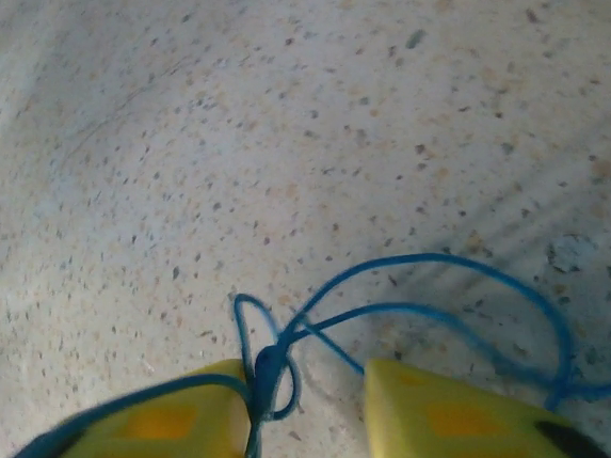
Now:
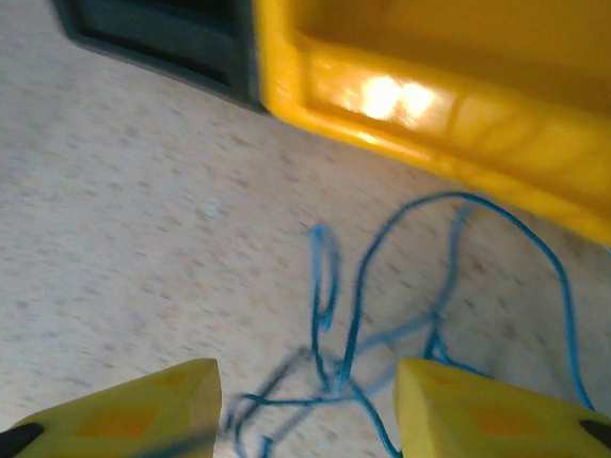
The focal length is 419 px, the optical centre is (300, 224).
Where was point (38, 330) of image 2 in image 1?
[194, 321]
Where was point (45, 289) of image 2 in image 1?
[211, 265]
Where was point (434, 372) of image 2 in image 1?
on the gripper
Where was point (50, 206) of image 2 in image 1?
[238, 136]
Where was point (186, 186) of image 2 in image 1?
[523, 183]
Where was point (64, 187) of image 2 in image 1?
[265, 110]
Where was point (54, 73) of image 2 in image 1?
out of view
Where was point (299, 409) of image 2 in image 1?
out of view
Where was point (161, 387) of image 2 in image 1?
on the gripper
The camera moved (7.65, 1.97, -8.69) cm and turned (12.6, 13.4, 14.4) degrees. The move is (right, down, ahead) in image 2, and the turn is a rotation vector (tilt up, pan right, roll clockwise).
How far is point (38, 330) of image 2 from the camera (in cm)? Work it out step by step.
Same point in image 1: (194, 321)
Lens distortion: small
Corrected for the turn = (194, 321) rotated by (-12.6, -13.4, -14.4) degrees = (113, 481)
Parallax in y = 481 − 330 = 151 px
Pixels from centre = 481 − 224 = 257 px
Depth = (focal length × move down − pixels from centre × move ahead) / parallax = (419 × 1.97 − 257 × (-8.69)) / 151 = (825.43 − (-2233.33)) / 151 = 3058.76 / 151 = 20.3 cm
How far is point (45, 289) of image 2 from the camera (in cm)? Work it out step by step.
Same point in image 1: (211, 265)
Lens distortion: small
Corrected for the turn = (211, 265) rotated by (-12.6, -13.4, -14.4) degrees = (121, 406)
Parallax in y = 406 − 289 = 117 px
Pixels from centre = 406 − 224 = 182 px
Depth = (focal length × move down − pixels from centre × move ahead) / parallax = (419 × 1.97 − 182 × (-8.69)) / 117 = (825.43 − (-1581.58)) / 117 = 2407.01 / 117 = 20.6 cm
